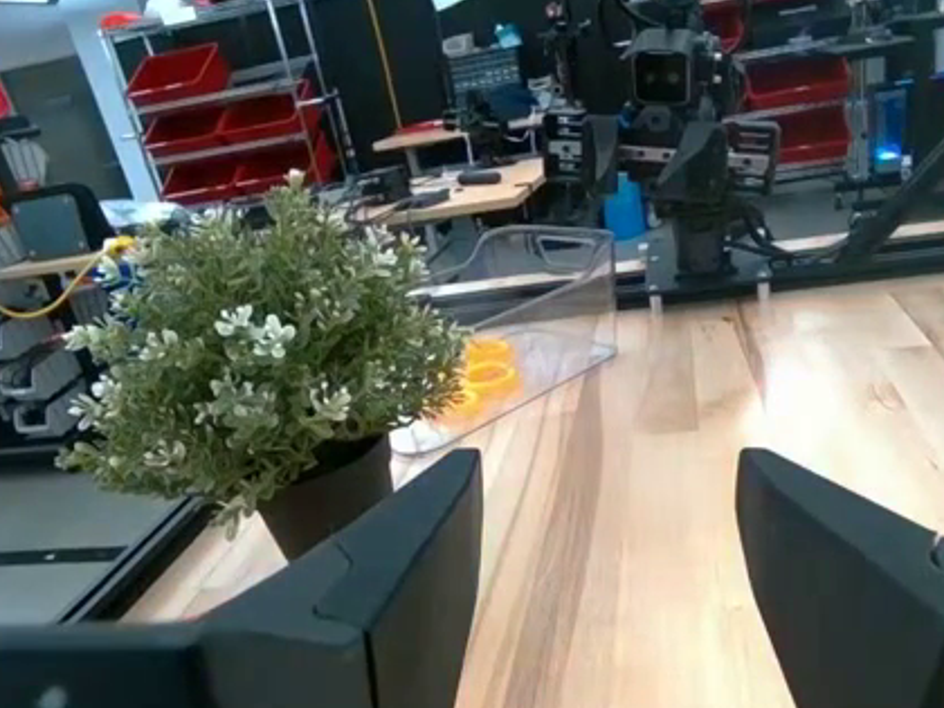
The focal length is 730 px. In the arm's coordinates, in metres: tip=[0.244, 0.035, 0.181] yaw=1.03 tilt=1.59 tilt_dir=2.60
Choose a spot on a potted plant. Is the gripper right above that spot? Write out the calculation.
Potted plant: at (268, 345)
Where the gripper would land: below the image
Error right in the image ~ -0.137 m
Error up in the image ~ 0.199 m
Image right, in the arm's axes = (cos(yaw), sin(yaw)) = (cos(1.03), sin(1.03)) = (0.515, 0.857)
Image up, in the arm's axes = (-sin(yaw), cos(yaw)) = (-0.857, 0.515)
Move = error right * image right + error up * image up = -0.137 * (0.515, 0.857) + 0.199 * (-0.857, 0.515) = (-0.241, -0.015) m
New position = tip + move = (0.244, 0.035) + (-0.241, -0.015) = (0.003, 0.020) m
Distance to move = sqrt((-0.241)**2 + (-0.015)**2) = 0.241 m
Lined up (within 0.02 m)? 0.241 >= 0.02, so no
